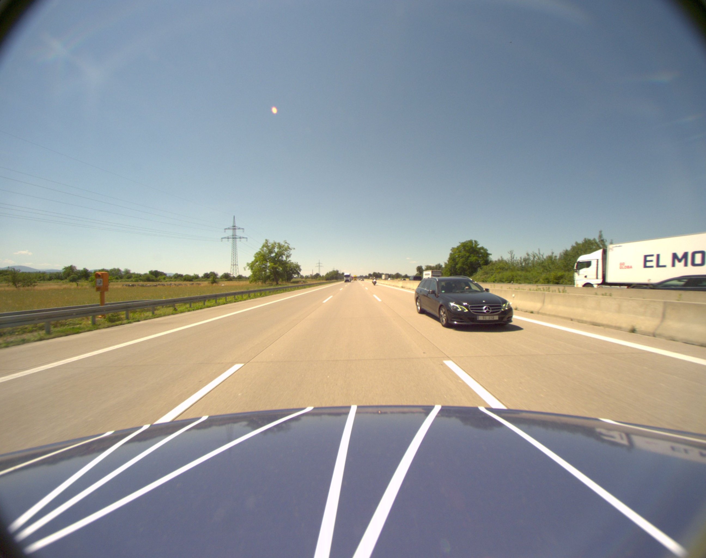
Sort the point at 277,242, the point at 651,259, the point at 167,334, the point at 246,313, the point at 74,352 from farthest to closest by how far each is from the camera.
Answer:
1. the point at 277,242
2. the point at 651,259
3. the point at 246,313
4. the point at 167,334
5. the point at 74,352

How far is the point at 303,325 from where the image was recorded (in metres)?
9.03

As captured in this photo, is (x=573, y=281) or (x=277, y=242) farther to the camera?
(x=277, y=242)

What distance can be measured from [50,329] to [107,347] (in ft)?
10.2

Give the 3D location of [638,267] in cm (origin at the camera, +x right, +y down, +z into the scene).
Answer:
(1934, -95, 1688)

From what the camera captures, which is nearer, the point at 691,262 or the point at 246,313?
the point at 246,313

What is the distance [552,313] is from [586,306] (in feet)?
3.80

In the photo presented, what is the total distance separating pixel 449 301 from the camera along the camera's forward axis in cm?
999

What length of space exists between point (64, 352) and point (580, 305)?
1453 centimetres

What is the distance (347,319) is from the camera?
992 centimetres

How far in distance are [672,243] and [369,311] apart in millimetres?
19083

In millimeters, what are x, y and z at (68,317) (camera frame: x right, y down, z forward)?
(-9557, 1180, 8282)

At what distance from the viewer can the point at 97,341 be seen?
24.6 feet

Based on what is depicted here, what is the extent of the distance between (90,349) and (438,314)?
1129 cm

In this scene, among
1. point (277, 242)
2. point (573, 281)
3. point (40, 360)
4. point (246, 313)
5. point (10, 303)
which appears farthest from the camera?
point (277, 242)

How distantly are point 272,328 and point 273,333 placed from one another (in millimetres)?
878

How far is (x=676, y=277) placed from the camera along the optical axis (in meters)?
14.8

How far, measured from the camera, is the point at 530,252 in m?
57.7

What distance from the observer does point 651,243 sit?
1614 cm

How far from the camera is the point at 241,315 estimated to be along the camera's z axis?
39.6ft

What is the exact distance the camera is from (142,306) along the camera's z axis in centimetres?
1110

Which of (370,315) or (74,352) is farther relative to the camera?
(370,315)

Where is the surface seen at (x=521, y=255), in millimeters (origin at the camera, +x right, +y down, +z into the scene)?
(38869, -6011, 57713)
